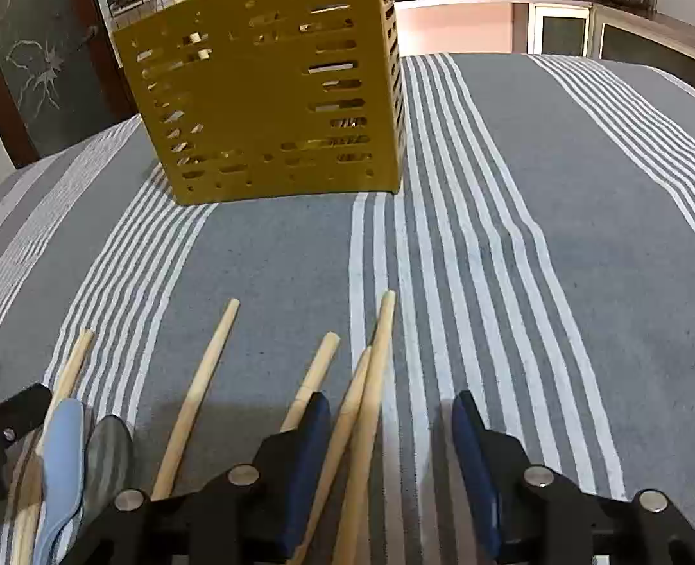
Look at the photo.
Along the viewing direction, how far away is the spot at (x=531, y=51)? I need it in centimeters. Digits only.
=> 110.8
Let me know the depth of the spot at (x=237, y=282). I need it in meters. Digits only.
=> 0.183
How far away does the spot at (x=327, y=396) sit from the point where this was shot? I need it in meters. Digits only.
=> 0.135
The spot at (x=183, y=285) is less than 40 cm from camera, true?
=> yes
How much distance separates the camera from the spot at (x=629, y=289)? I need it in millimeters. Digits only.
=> 136
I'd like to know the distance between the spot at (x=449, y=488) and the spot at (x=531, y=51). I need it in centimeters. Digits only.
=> 146.3
